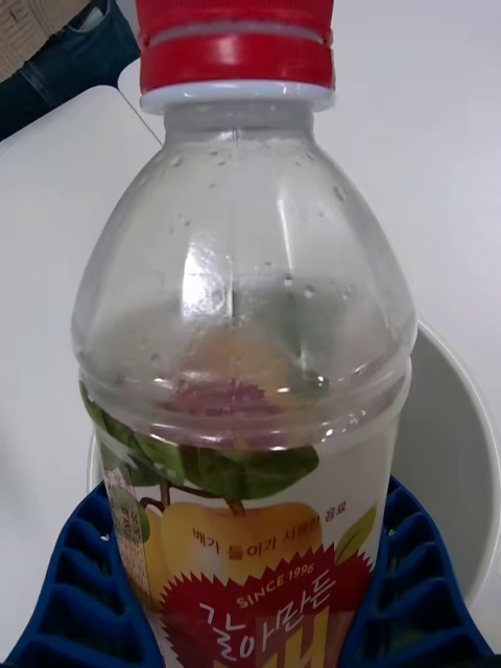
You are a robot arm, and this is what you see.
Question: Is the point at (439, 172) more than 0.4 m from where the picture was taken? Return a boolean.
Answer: True

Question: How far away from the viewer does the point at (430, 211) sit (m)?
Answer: Approximately 0.473 m.

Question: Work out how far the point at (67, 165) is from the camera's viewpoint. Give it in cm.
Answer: Close to 57.4 cm.

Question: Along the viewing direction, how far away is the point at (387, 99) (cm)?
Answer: It's about 52.8 cm away.

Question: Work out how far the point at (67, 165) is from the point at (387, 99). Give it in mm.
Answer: My estimate is 444 mm.

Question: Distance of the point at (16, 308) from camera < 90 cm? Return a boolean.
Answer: True

